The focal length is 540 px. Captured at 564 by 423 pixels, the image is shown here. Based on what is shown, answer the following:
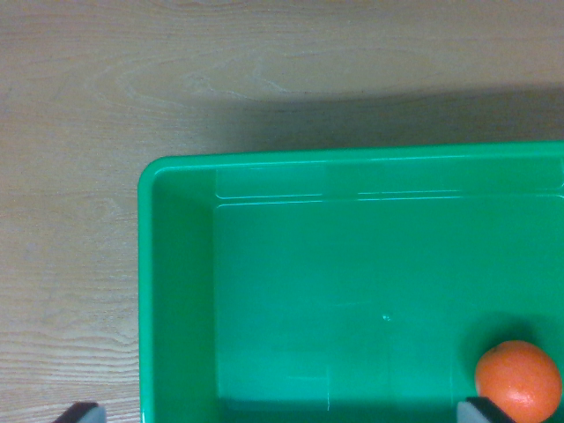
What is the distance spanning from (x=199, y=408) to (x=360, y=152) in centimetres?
27.9

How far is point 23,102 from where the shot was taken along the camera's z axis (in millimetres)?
561

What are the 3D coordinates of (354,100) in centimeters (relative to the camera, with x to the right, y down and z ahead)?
(6.8, -11.5, 53.3)

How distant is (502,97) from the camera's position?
52.1 centimetres

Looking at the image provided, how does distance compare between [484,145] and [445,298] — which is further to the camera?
[445,298]

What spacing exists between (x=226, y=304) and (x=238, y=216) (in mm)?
89

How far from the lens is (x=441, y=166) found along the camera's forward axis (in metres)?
0.420

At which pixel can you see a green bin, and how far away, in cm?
(176, 291), 45.4 cm

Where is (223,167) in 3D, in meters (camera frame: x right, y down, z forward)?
(-0.047, -0.038, 0.407)

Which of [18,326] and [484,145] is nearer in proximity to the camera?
[484,145]

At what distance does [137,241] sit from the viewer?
21.66 inches

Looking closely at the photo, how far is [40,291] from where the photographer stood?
558 millimetres

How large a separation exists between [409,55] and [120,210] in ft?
1.073

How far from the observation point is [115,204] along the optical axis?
0.552m

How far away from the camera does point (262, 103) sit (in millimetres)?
540

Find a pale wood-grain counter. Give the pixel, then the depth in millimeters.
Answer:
(70, 132), 557 millimeters

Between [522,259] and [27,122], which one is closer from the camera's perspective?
[522,259]

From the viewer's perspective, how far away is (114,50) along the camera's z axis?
55.4cm

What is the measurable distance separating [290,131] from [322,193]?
71 mm
